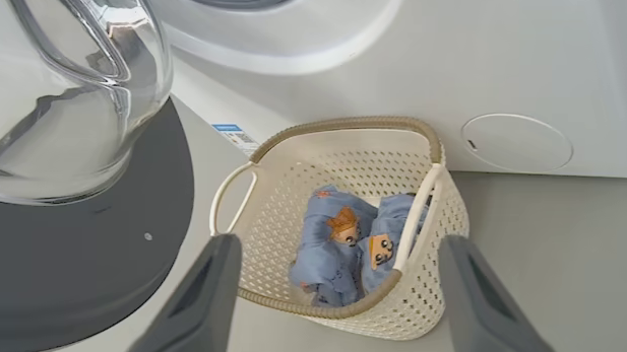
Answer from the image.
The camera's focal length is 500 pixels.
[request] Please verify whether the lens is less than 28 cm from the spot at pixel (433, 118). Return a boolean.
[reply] false
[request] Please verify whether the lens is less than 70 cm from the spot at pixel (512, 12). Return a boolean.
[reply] true
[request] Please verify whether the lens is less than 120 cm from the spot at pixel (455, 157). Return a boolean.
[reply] true
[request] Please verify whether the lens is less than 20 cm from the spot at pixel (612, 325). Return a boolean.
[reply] false
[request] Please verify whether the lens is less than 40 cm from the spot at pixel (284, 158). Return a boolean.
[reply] false
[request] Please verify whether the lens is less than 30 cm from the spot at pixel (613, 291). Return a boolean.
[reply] false
